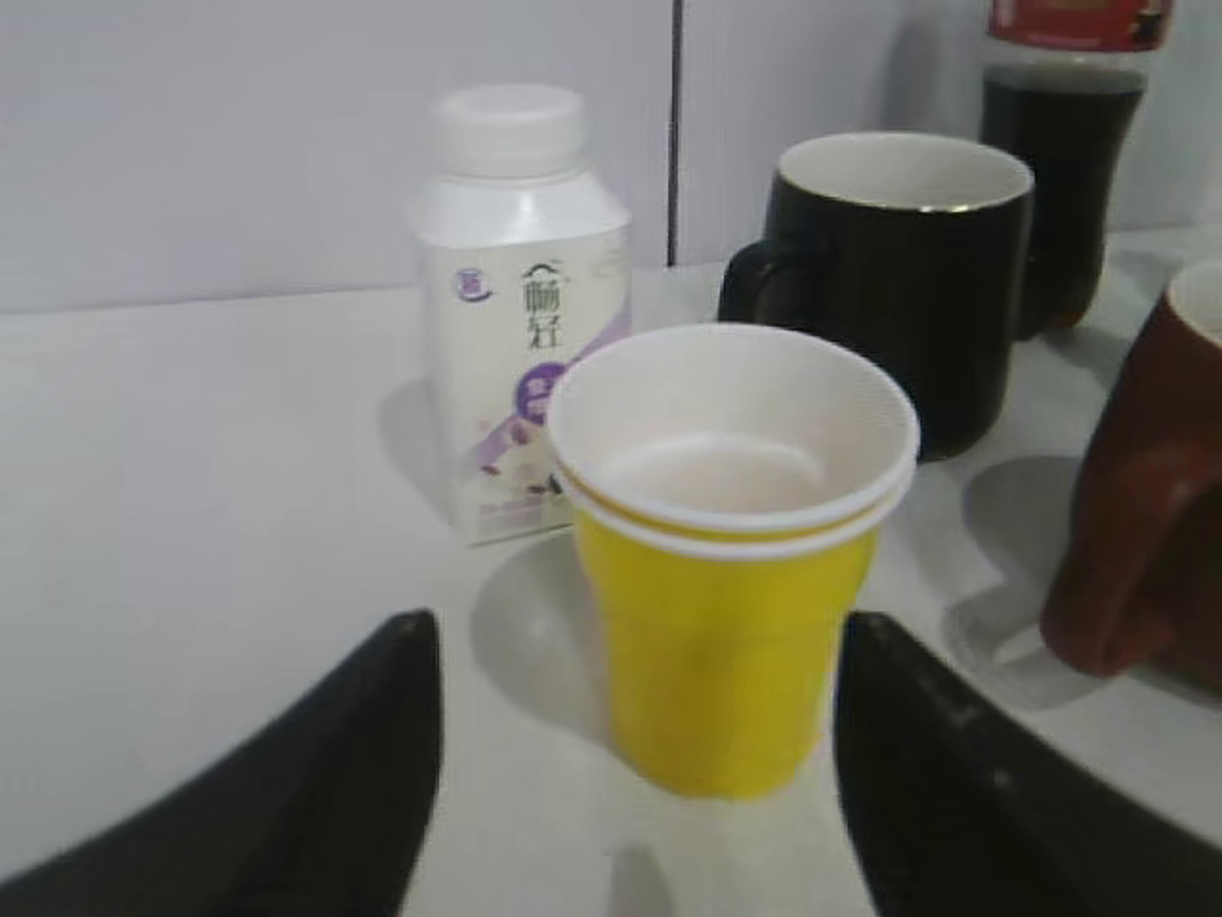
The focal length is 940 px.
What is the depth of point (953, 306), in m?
0.288
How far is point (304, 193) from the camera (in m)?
0.421
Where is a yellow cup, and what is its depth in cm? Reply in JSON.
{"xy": [728, 556], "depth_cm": 15.5}
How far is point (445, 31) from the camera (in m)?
0.397
